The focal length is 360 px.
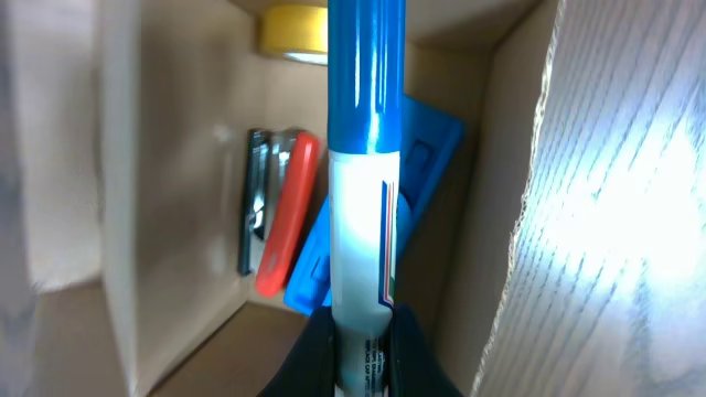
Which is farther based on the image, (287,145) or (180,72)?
(287,145)

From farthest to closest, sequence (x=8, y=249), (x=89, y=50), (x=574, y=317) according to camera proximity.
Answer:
(x=8, y=249) → (x=89, y=50) → (x=574, y=317)

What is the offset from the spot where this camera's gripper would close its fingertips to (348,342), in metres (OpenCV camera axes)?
(-0.001, -0.002, -0.016)

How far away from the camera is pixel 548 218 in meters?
0.206

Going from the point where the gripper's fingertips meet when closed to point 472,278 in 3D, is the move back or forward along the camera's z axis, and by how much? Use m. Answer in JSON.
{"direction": "forward", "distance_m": 0.063}

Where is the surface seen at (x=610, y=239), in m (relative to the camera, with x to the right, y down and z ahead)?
(0.145, 0.023, 0.202)

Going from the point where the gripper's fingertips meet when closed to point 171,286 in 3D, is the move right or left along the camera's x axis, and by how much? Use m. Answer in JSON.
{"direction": "left", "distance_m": 0.087}

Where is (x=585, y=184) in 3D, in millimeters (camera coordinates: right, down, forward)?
(129, -8, 199)

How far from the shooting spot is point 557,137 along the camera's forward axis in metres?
0.197

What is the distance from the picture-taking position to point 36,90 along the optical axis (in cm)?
25.6

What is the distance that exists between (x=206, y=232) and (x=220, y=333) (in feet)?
0.216

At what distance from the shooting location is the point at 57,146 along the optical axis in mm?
261

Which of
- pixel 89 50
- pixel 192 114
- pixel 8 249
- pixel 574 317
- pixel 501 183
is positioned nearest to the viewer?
pixel 501 183

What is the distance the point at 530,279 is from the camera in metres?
0.215

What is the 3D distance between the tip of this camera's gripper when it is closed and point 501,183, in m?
0.082

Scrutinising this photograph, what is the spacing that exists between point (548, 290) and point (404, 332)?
17.6 centimetres

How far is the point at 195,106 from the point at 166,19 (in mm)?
38

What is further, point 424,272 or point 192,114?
point 424,272

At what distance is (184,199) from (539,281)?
0.665 feet

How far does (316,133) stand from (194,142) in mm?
74

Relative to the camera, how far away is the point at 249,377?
18.3cm

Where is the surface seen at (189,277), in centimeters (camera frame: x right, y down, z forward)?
(-8.5, 4.0, 18.3)

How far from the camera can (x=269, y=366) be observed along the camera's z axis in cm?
19.4

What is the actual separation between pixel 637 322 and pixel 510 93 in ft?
0.550

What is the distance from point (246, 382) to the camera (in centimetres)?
17.9

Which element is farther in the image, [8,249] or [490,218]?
[8,249]

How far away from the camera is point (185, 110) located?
6.10 inches
